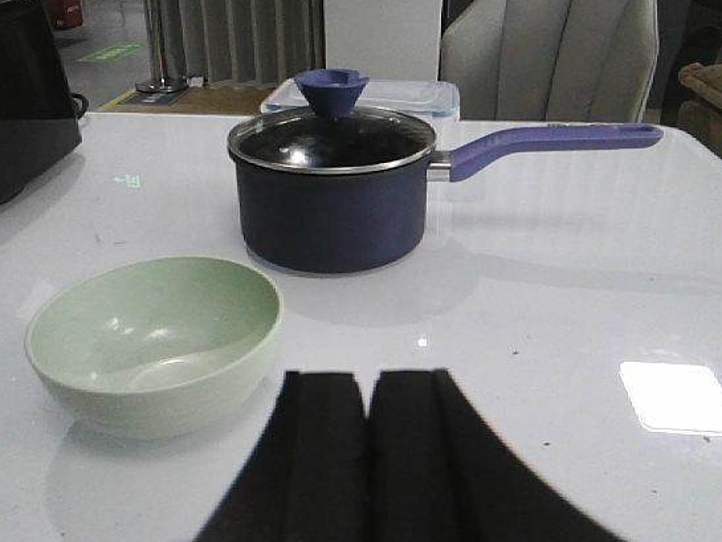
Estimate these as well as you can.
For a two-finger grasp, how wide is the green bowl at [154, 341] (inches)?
5.1 in.

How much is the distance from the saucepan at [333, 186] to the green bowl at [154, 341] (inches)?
6.6 in.

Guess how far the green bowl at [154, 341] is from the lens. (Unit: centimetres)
44.7 cm.

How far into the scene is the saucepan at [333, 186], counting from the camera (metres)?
0.482 m.

